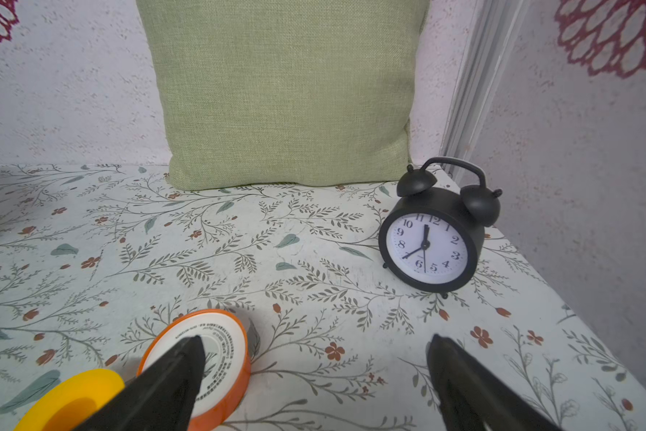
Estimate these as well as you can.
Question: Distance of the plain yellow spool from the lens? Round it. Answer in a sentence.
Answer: The plain yellow spool sits 15 centimetres from the camera.

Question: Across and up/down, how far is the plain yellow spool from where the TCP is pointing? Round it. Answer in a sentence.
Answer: The gripper is lined up with the plain yellow spool once it moves 15 centimetres to the left and 8 centimetres down.

